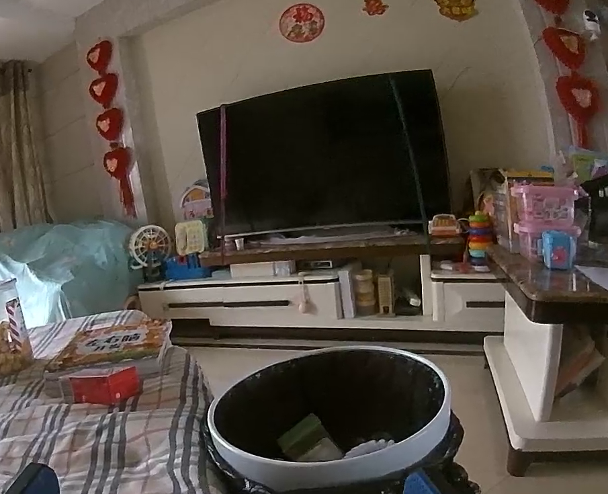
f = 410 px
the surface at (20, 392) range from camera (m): 0.4
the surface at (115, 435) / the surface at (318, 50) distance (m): 2.1
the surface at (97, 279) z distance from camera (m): 2.0
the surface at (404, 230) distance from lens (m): 1.9
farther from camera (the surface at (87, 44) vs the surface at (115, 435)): surface at (87, 44)
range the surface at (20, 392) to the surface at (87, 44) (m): 2.7
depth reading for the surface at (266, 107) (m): 2.0
